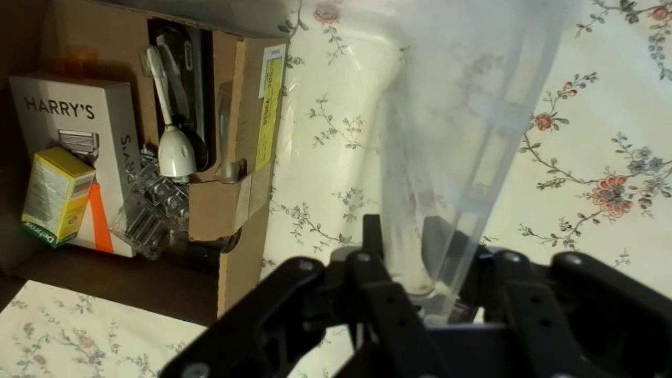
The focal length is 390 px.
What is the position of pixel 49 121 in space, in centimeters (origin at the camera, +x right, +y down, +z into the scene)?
(-29.2, -7.3, 38.9)

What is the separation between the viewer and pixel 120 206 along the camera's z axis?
0.419m

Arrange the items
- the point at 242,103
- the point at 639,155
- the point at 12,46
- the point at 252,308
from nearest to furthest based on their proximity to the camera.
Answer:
the point at 252,308 < the point at 242,103 < the point at 639,155 < the point at 12,46

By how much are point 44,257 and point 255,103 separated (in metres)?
0.318

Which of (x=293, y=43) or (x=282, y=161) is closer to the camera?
(x=293, y=43)

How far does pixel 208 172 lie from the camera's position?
406 mm

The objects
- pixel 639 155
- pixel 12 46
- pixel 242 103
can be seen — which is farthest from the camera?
pixel 12 46

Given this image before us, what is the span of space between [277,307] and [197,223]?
259 millimetres

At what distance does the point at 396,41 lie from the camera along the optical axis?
347 millimetres

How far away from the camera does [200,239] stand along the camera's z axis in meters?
0.341

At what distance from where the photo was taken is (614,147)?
1.109 feet

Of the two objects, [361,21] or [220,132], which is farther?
[220,132]

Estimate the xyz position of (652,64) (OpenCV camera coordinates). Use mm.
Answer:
(253, -104, 311)

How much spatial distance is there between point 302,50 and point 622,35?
0.268 metres

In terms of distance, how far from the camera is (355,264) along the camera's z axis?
118 millimetres

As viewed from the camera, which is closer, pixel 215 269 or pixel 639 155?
pixel 639 155

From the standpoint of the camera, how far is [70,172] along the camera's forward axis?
384 millimetres

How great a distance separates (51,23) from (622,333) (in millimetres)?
514

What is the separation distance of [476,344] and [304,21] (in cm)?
33.5

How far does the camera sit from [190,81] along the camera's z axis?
37.7cm

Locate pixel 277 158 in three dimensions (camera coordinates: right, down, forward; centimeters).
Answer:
(-6.6, -3.7, 41.3)

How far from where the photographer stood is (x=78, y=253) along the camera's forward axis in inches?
17.39

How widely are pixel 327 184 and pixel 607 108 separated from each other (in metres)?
0.263
